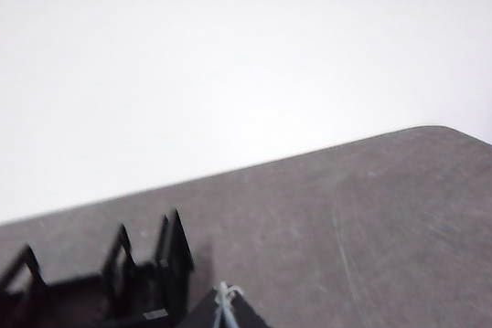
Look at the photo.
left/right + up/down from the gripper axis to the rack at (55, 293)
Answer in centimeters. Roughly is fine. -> 21 centimeters left and 19 centimeters down.
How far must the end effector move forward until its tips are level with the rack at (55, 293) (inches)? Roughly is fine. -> 12 inches.
